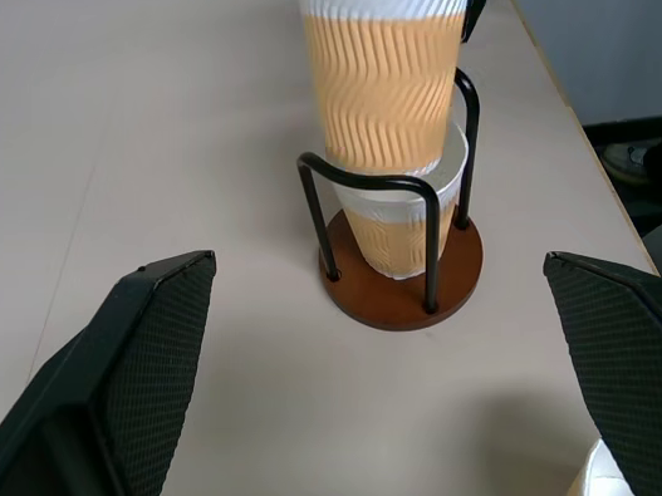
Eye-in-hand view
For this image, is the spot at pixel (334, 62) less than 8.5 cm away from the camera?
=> Nope.
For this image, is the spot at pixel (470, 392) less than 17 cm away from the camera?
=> Nope.
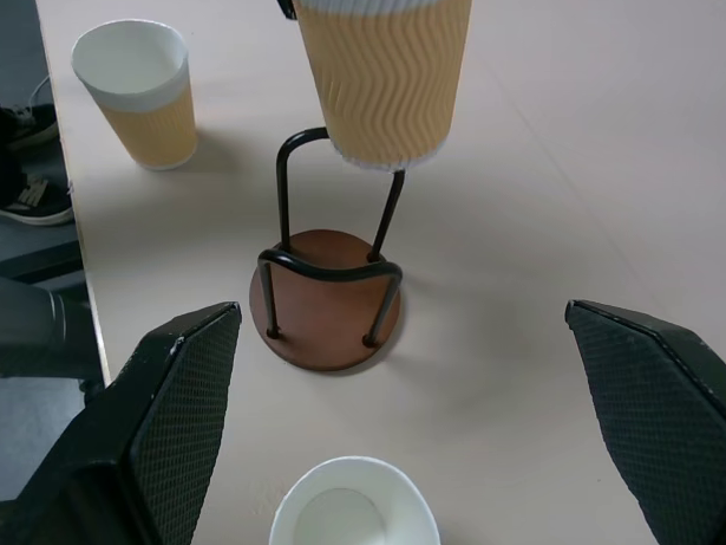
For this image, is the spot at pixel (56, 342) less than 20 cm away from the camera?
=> Nope.
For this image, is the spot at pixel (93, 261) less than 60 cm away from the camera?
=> Yep.
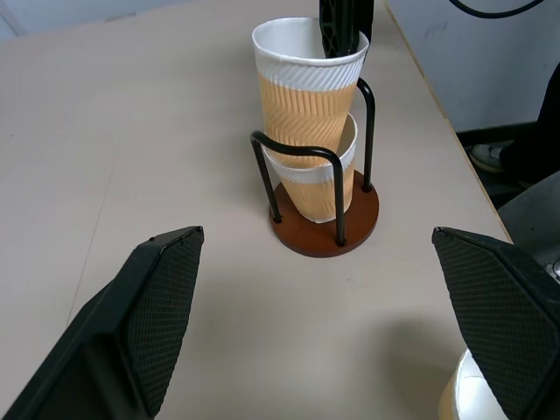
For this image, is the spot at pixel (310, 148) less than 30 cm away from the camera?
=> Yep.
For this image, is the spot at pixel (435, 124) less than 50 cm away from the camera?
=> Yep.
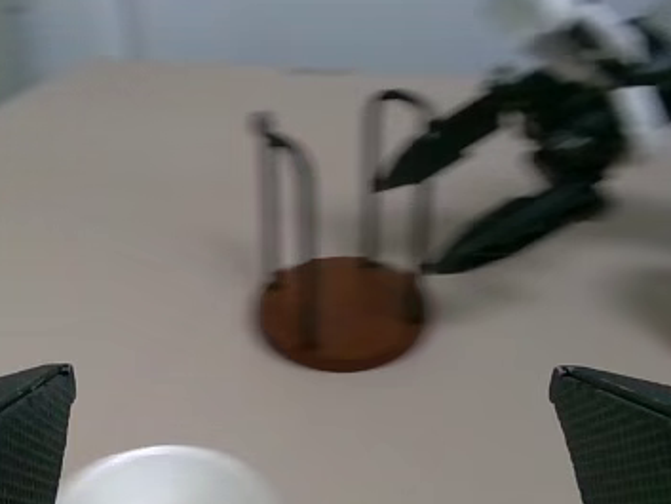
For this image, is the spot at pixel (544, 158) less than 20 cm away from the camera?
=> Nope.
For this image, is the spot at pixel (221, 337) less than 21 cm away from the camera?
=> Nope.
